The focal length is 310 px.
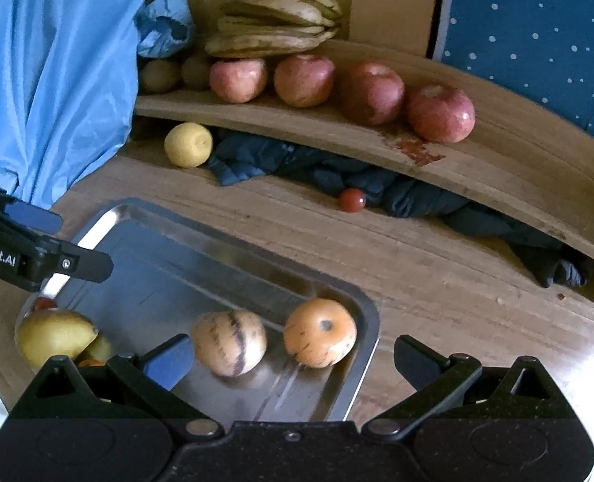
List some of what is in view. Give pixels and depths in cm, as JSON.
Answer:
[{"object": "yellow-green pear", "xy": [55, 336], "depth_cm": 18.0}, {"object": "worktop", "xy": [434, 276], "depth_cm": 26.7}, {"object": "striped pale melon", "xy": [230, 342], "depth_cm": 18.2}, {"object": "orange-coloured round fruit", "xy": [320, 332], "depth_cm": 19.3}]

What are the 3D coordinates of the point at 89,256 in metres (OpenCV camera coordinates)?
(-0.125, 0.007, 0.157)

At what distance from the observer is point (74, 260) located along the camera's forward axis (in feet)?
0.485

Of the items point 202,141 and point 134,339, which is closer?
point 134,339

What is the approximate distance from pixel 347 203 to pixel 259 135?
0.387 ft

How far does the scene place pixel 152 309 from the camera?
24.4 centimetres

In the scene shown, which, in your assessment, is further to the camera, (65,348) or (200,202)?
(200,202)

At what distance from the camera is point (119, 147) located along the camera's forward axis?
38.2 centimetres

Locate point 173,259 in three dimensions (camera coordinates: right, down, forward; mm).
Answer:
(-116, 16, 276)

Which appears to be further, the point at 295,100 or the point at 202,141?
the point at 202,141

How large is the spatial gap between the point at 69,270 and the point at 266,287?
15.7cm

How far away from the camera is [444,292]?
0.839 ft

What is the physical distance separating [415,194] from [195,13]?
389mm

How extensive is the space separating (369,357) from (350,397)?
1.30 inches

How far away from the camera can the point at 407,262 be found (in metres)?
0.276

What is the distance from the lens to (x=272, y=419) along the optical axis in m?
0.191

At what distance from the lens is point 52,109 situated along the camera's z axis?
0.283 meters

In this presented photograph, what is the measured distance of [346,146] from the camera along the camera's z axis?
280 millimetres
